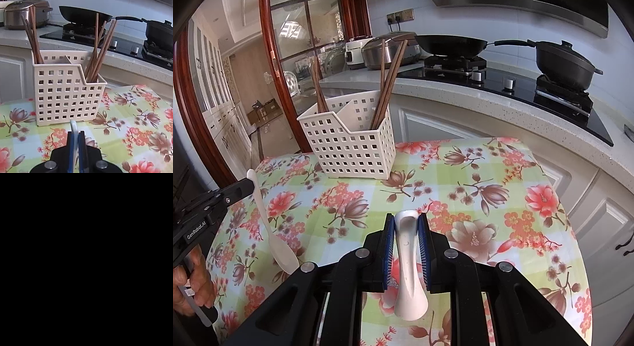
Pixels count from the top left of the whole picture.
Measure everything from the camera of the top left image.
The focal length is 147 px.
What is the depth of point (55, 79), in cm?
25.4
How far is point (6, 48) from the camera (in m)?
0.67
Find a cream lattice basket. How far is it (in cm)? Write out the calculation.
Pixel: (67, 96)
Edge pixels: (34, 88), (106, 83)
Apparent span = √((106 − 34)² + (88 − 83)²) = 72 px
Physical span ≈ 14.1 cm
Distance = focal length × physical span ÷ apparent span = 147 × 14.1 ÷ 72 = 28.8 cm
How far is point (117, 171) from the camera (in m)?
0.07
